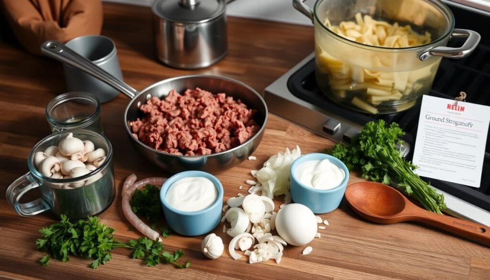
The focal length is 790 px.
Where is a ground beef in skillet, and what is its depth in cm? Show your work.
Location: (194, 123)
Edges: (130, 124), (254, 122)
Apparent size = √((254 − 130)² + (124 − 122)²) = 124 px
Physical size ≈ 19.6 cm
Distance = focal length × physical size ÷ apparent size = 790 × 19.6 ÷ 124 = 124.9 cm
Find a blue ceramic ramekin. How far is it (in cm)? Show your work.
Location: (195, 217)
Edges: (182, 172), (200, 235)
Apparent size = √((200 − 182)² + (235 − 172)²) = 66 px
Physical size ≈ 9.2 cm
Distance = focal length × physical size ÷ apparent size = 790 × 9.2 ÷ 66 = 110.1 cm
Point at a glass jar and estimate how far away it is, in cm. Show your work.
Location: (74, 112)
Edges: (46, 111), (100, 113)
Apparent size = √((100 − 46)² + (113 − 111)²) = 54 px
Physical size ≈ 8.8 cm
Distance = focal length × physical size ÷ apparent size = 790 × 8.8 ÷ 54 = 128.7 cm
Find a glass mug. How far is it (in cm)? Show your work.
Location: (57, 188)
Edges: (7, 200), (113, 171)
Apparent size = √((113 − 7)² + (200 − 171)²) = 110 px
Physical size ≈ 15.6 cm
Distance = focal length × physical size ÷ apparent size = 790 × 15.6 ÷ 110 = 112.0 cm
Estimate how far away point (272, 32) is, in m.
1.596
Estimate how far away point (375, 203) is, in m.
1.166
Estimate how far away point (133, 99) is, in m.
1.259
